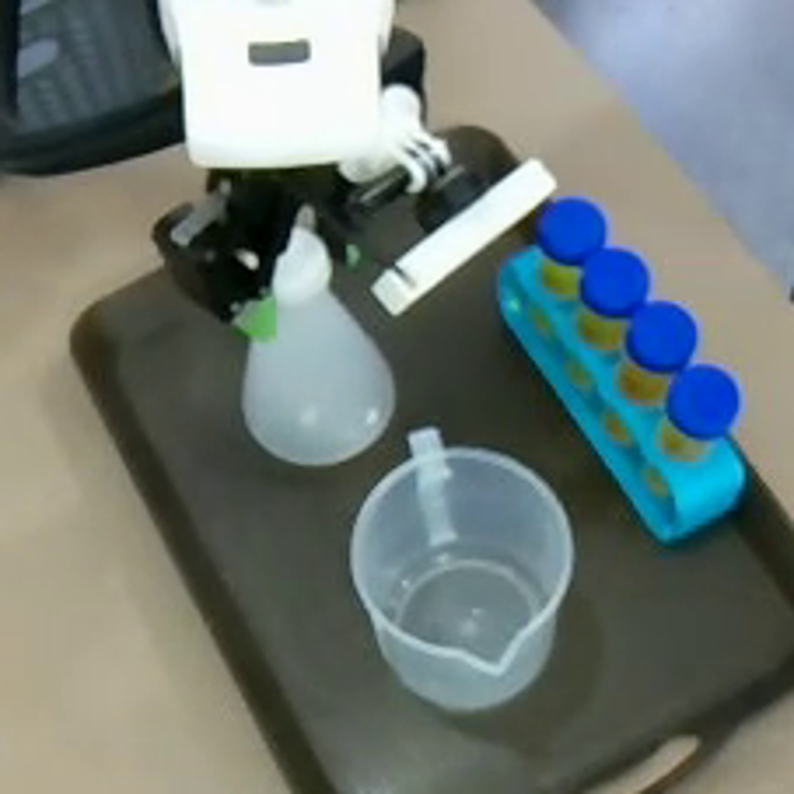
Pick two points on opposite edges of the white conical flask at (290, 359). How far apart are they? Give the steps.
Physical size ≈ 6.6 cm
Opposite edges: (241, 386), (355, 325)
Size in the image = sqrt((355 - 241)^2 + (386 - 325)^2) = 129 px
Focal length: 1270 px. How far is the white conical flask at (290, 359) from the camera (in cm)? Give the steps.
Distance = focal length * physical size / size in the image = 1270 * 6.6 / 129 = 65.0 cm
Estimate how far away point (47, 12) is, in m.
0.711
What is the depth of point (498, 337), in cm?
71.4
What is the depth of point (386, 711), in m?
0.636
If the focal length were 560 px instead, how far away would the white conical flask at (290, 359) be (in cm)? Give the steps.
Distance = focal length * physical size / size in the image = 560 * 6.6 / 129 = 28.7 cm
